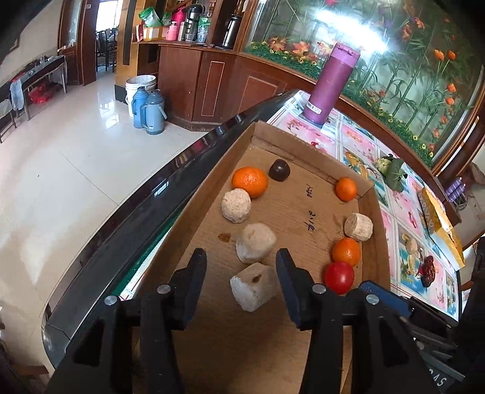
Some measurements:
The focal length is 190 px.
<question>I'm wondering whether the dark round fruit located at (278, 173) is less wide than 52 mm.</question>
<answer>Yep.</answer>
<question>Of the tomato and the dark round fruit located at (278, 173), which has the smaller depth?</question>
<answer>The tomato.</answer>
<question>The cardboard tray or the purple flask located at (336, 73): which one is farther away from the camera?</question>
<answer>The purple flask.</answer>
<question>The tomato located at (339, 272) to the dark round fruit located at (278, 173), how far? Answer in mm.</question>
<answer>Roughly 128 mm.</answer>
